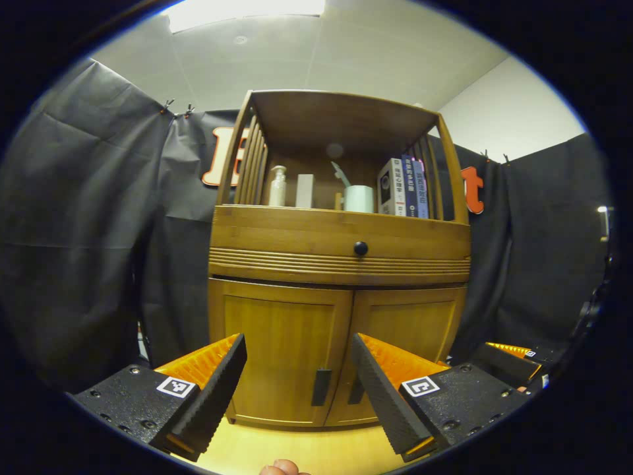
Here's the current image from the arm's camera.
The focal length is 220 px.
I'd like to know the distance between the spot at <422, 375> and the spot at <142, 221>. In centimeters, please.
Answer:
It comes to 77.5 centimeters.
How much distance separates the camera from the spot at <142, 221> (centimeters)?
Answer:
Estimated at 51.6 centimeters.
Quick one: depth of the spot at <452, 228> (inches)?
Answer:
14.3 inches.
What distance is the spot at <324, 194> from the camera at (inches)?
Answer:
28.4 inches, roughly.
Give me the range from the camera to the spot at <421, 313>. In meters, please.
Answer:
Approximately 0.359 meters.
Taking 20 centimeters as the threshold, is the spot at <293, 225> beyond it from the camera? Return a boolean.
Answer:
true
